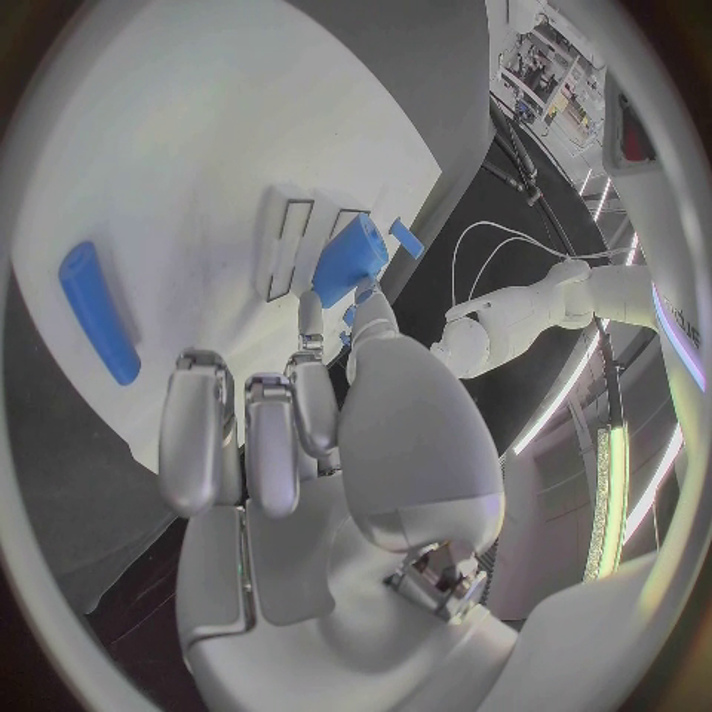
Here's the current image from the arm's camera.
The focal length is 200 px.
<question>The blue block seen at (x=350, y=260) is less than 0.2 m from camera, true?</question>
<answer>Yep.</answer>
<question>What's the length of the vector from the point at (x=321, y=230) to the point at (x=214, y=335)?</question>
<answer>86 mm.</answer>
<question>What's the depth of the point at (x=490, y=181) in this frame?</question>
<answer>464 mm.</answer>
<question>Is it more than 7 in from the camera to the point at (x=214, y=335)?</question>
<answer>Nope.</answer>
